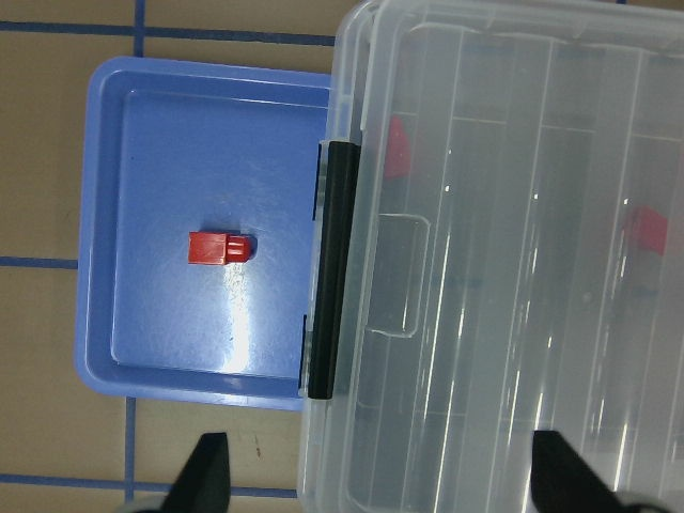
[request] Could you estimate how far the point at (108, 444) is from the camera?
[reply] 526 mm
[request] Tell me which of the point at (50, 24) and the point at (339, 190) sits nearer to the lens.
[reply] The point at (339, 190)
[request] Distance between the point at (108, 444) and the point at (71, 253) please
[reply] 206 mm
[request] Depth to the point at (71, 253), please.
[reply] 512 mm
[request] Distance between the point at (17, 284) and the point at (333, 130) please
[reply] 395 mm
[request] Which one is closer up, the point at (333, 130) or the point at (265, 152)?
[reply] The point at (333, 130)
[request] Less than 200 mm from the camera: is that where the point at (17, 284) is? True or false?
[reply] False
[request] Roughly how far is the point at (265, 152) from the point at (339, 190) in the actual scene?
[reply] 194 mm
